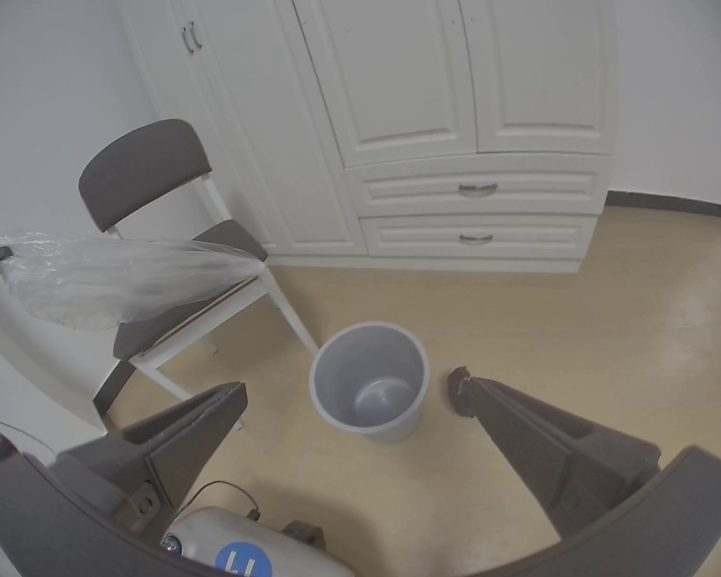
Tell me the distance between the camera and the spot at (361, 303). Answer: About 90.8 cm.
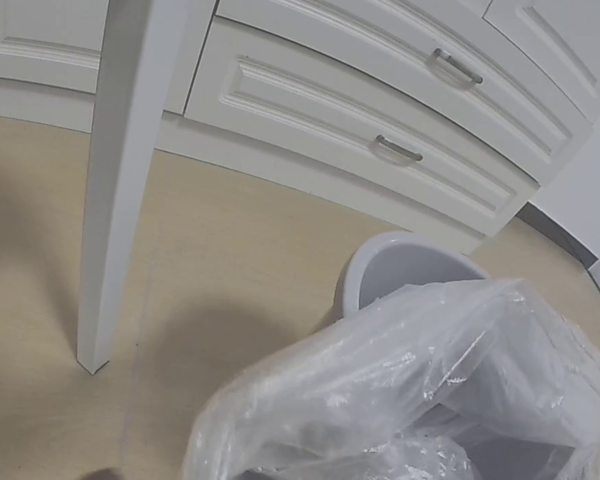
Tell me the distance between the camera and the spot at (336, 206). Answer: About 79.1 cm.
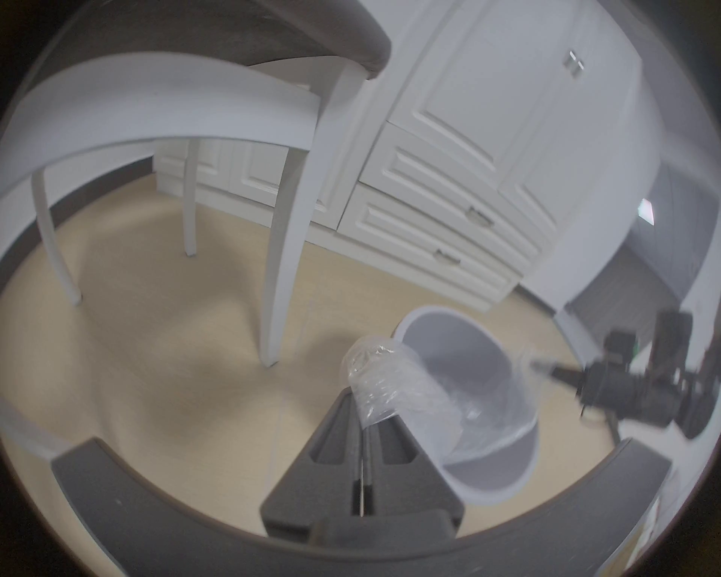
Tell me the distance between the camera and the spot at (300, 351). Answer: About 37.8 cm.
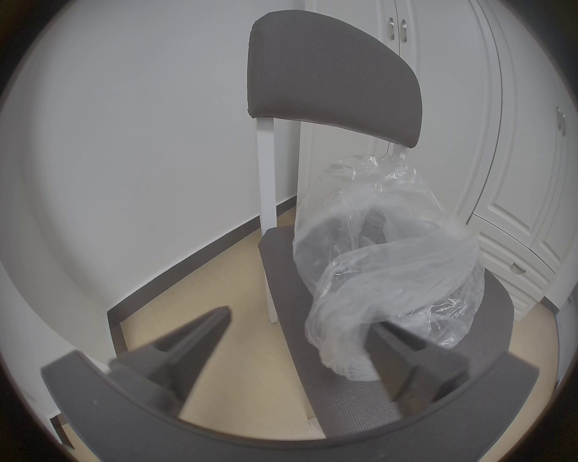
Tell me the distance between the camera and the spot at (192, 253). Answer: About 67.3 cm.
